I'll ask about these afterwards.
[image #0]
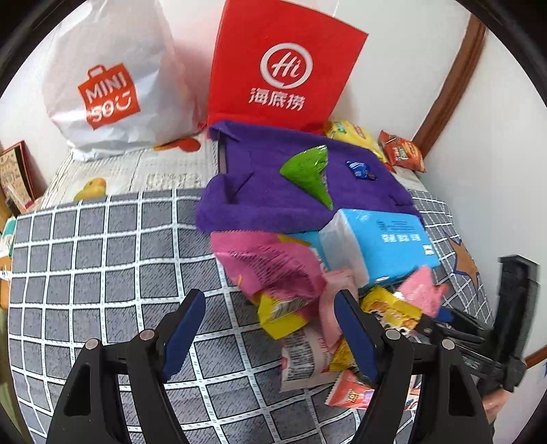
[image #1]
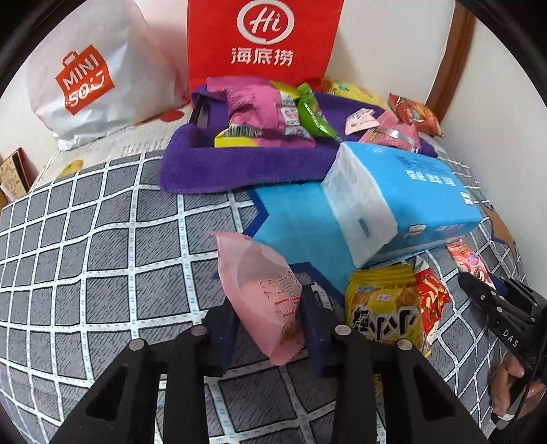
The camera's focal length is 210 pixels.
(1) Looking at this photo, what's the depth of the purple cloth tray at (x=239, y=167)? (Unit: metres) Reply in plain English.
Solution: It's 0.153 m away.
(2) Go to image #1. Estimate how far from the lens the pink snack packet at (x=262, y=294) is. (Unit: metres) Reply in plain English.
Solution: The pink snack packet at (x=262, y=294) sits about 0.099 m away.
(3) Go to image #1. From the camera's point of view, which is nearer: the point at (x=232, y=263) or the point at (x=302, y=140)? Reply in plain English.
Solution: Looks like the point at (x=232, y=263).
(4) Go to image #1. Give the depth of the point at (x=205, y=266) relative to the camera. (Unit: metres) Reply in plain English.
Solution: The depth is 0.132 m.
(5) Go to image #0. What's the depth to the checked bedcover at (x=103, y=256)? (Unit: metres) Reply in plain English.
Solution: Roughly 0.168 m.
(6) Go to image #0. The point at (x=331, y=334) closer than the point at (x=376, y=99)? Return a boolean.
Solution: true
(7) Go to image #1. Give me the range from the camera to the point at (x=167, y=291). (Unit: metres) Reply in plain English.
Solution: Close to 0.119 m.
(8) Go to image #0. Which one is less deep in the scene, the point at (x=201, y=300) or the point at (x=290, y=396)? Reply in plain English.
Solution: The point at (x=201, y=300) is the nearer one.
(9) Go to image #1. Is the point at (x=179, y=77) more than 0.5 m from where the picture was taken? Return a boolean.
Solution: false
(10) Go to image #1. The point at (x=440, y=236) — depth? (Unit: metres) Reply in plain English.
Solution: Estimated at 0.133 m.
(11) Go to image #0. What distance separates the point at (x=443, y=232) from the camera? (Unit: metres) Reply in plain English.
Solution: Depth: 0.371 m.
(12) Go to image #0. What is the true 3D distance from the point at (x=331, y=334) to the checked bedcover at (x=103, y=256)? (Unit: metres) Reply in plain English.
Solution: Somewhere around 0.235 m.
